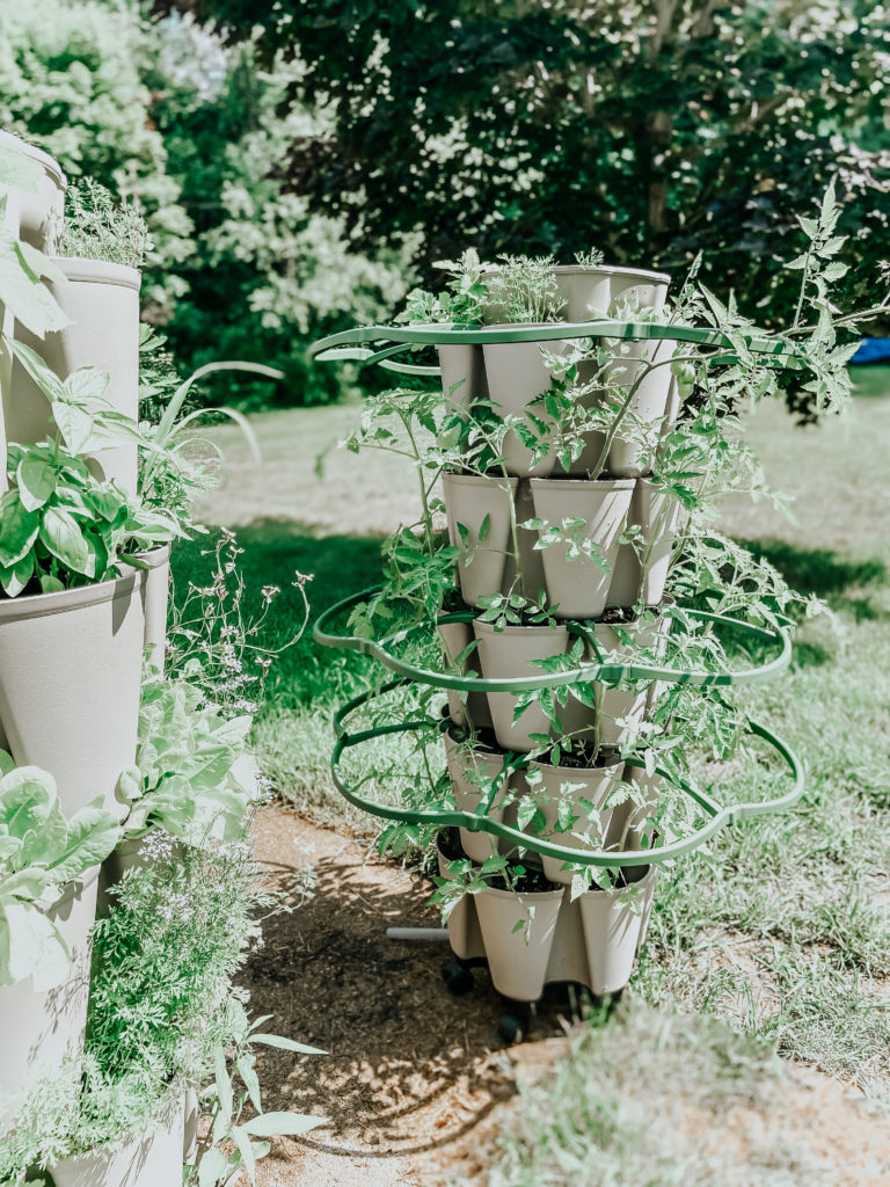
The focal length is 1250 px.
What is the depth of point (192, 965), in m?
1.988
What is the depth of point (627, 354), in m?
2.105
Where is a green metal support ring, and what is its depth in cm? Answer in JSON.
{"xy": [554, 330], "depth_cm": 201.0}
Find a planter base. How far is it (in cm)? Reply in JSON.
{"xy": [577, 937], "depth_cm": 236.5}
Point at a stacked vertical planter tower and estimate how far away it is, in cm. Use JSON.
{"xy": [556, 627], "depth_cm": 219.6}
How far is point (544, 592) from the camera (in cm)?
218.1
